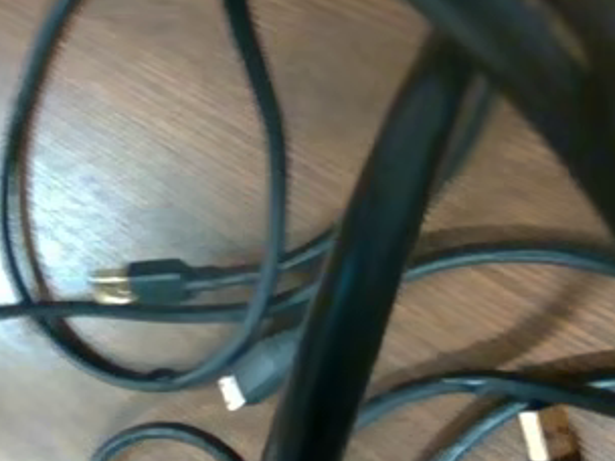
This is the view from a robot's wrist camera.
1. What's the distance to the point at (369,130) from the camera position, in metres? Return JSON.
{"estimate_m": 0.190}
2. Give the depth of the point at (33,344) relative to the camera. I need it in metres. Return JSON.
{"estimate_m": 0.249}
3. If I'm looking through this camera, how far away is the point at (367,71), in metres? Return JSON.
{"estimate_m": 0.190}
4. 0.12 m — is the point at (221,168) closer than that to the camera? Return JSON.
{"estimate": false}
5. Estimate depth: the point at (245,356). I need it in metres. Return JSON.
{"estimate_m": 0.202}
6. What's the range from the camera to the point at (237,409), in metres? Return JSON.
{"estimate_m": 0.211}
